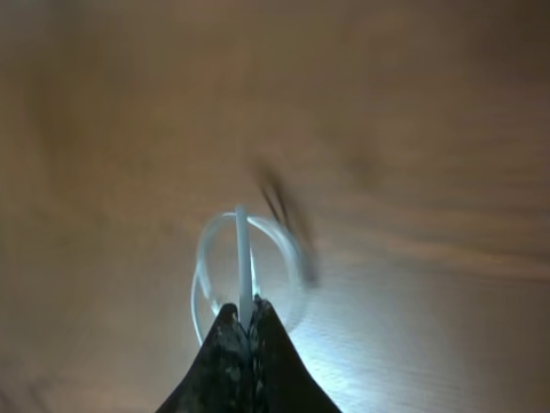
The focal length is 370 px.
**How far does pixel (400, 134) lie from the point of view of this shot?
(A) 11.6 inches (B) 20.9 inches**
A

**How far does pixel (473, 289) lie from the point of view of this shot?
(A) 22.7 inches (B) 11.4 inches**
B

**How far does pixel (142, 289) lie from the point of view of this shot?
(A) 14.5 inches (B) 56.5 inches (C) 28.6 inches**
A

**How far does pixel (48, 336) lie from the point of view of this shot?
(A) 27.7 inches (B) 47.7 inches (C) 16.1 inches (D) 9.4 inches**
C

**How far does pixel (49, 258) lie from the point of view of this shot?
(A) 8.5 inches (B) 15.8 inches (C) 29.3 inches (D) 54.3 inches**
B

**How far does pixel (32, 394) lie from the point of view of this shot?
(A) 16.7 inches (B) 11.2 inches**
A

